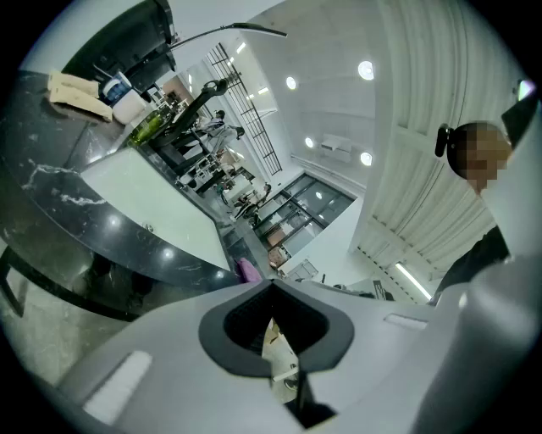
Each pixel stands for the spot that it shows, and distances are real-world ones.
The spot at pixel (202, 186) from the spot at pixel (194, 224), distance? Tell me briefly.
Roughly 259 cm.
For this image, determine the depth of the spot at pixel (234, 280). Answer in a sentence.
I'd say 34 cm.
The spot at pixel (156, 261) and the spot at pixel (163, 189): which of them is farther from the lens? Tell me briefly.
The spot at pixel (163, 189), I'd say.
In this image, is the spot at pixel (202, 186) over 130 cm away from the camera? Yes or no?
yes
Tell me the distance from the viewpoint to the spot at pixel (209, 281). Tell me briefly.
Maybe 24 cm.
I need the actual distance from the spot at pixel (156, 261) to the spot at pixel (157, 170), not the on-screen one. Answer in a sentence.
They're about 37 cm apart.
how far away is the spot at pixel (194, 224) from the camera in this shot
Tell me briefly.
39 cm or so.
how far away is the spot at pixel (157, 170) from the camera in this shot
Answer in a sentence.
The spot at pixel (157, 170) sits about 35 cm away.
